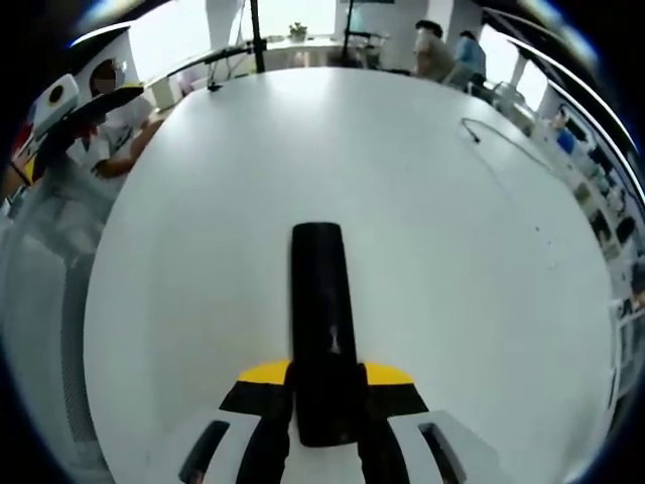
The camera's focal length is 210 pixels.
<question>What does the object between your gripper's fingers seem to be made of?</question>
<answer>It seems to be made of smooth, hard plastic.</answer>
<question>Are the camera and pixel (152, 252) separated by more than 7 centimetres? Write 1 for yes and 0 for no.</question>
<answer>1</answer>
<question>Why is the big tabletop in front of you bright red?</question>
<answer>It isn't red; it's white.</answer>
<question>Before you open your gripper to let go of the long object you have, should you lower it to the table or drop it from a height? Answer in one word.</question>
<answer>Lower</answer>
<question>Let me know the depth of the white table near (454, 263). Report lengths in cm. Roughly is fine. Don't use digits.</question>
<answer>sixteen centimetres</answer>
